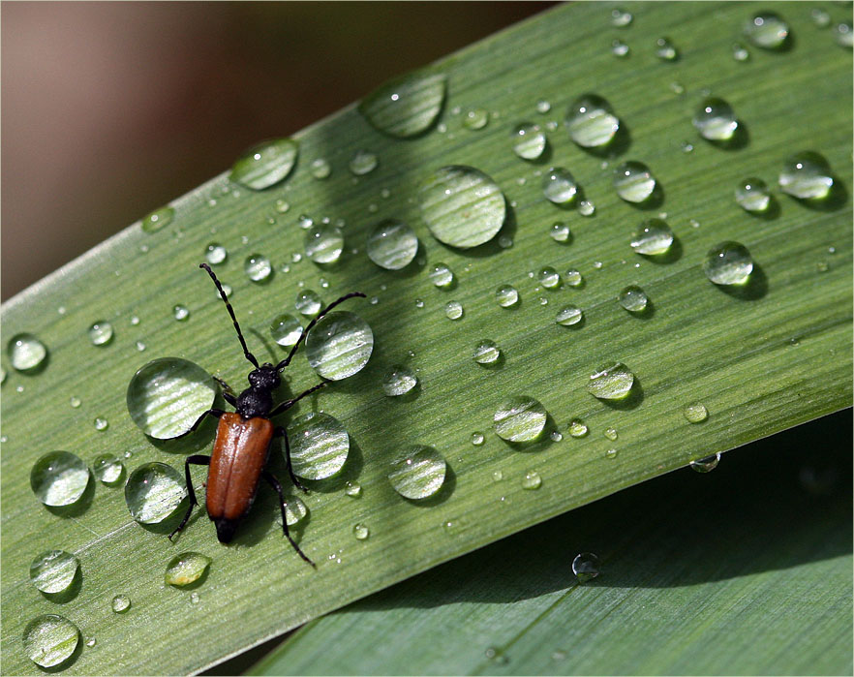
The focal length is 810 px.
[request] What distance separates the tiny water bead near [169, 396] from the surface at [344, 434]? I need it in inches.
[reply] Approx. 0.4 inches
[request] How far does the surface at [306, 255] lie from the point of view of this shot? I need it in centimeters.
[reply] Approx. 4.5 centimeters
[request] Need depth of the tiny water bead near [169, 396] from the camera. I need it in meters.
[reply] Approx. 0.045 meters
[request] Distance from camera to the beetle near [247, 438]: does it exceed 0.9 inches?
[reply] Yes
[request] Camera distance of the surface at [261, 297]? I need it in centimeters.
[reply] Approx. 4.5 centimeters
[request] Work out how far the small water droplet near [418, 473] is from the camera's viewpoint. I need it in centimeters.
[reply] Approx. 4.1 centimeters
